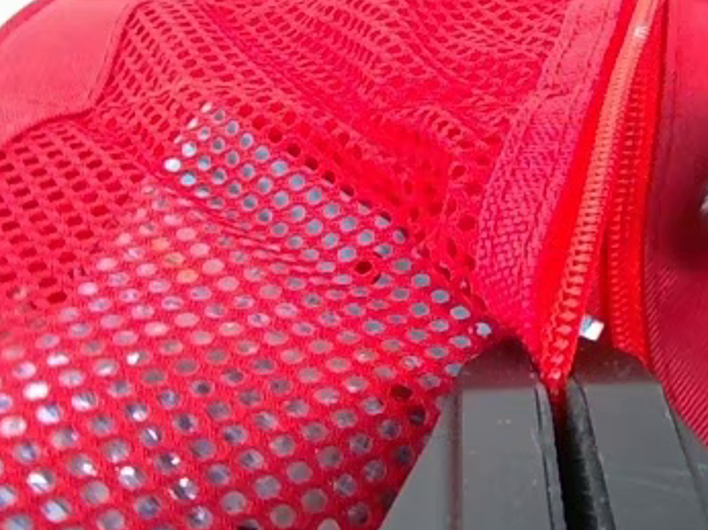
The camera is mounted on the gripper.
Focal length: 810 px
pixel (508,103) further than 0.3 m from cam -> No.
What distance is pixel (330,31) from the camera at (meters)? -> About 0.149 m.
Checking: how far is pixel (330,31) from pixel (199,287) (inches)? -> About 2.4 in.
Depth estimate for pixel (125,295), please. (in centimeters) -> About 11.3 cm.
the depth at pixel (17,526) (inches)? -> About 3.5 in.
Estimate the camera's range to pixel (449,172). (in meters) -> About 0.118 m.
